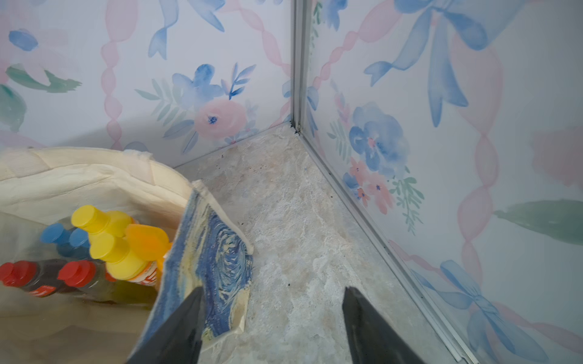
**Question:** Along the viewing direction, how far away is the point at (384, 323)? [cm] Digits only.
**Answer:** 7.0

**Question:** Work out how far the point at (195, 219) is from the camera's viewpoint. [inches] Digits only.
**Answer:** 8.2

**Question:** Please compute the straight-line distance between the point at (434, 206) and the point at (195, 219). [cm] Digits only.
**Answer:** 36.9

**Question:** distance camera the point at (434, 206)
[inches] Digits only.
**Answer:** 13.4

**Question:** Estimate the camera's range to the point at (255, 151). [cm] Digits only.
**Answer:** 61.6

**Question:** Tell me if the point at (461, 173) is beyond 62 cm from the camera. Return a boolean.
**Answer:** False

